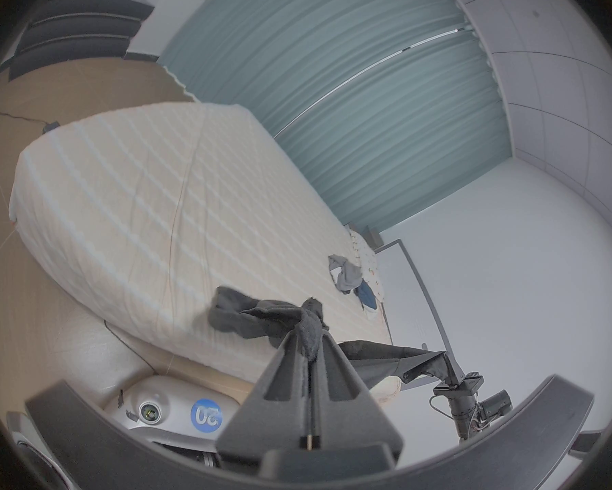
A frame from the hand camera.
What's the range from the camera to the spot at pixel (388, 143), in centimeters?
150.2 cm
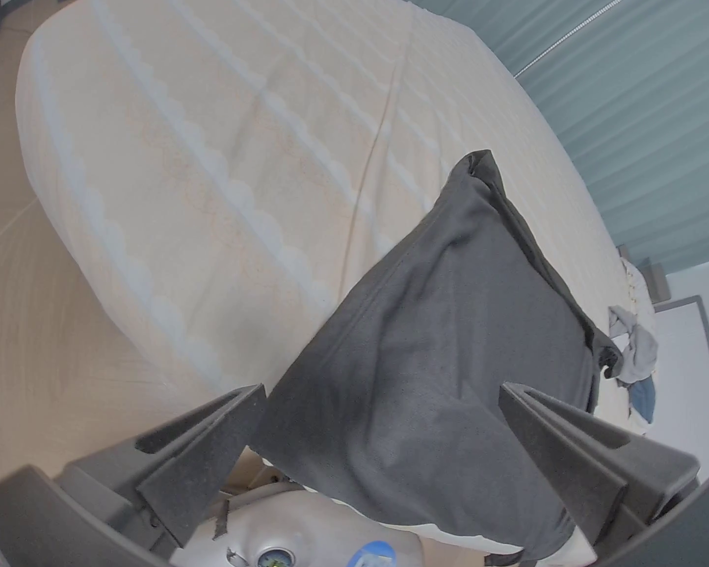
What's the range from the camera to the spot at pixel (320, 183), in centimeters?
17.7 cm
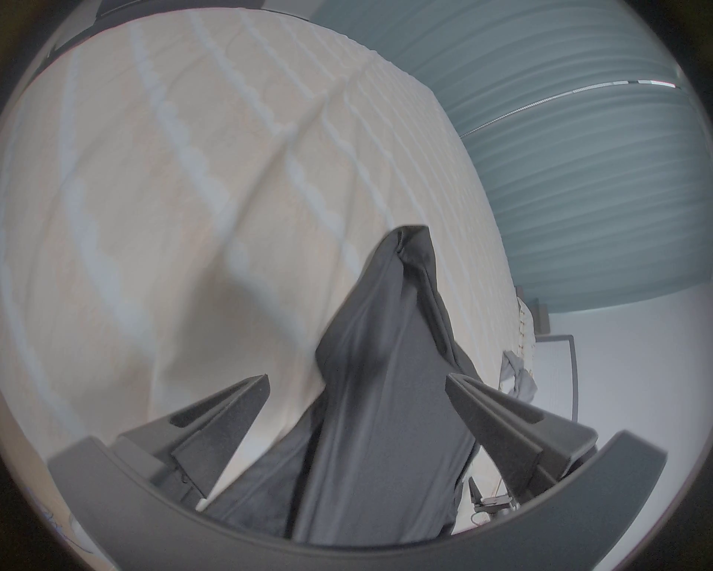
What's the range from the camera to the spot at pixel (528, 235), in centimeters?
108.8 cm
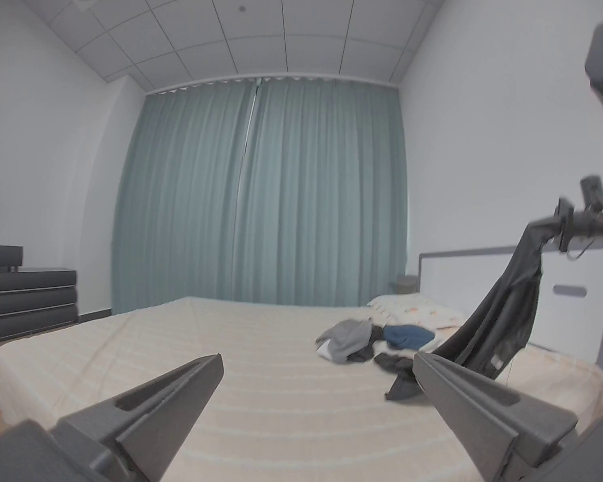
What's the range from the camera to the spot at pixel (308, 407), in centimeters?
40.5 cm
